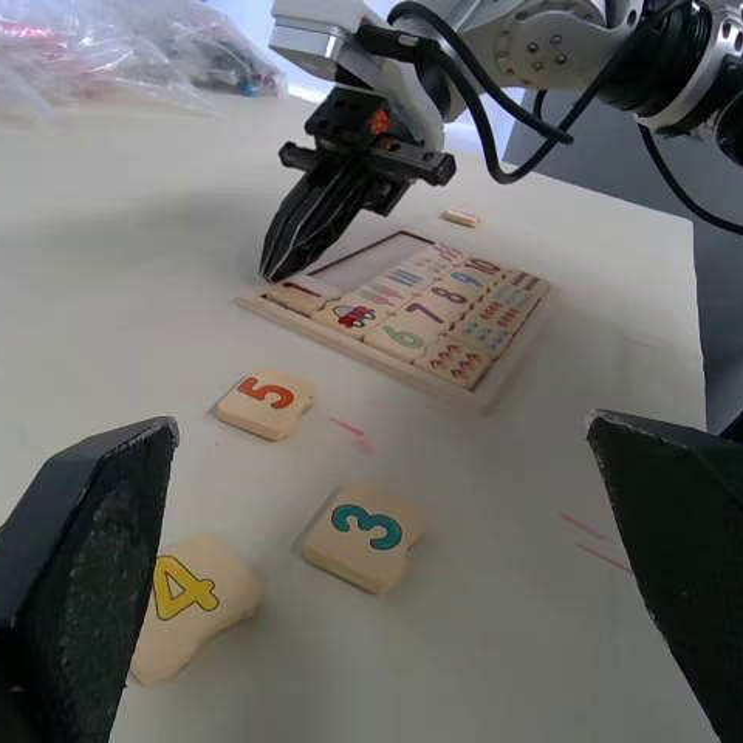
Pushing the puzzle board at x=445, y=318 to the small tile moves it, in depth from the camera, closer
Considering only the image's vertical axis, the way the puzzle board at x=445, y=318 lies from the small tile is up.
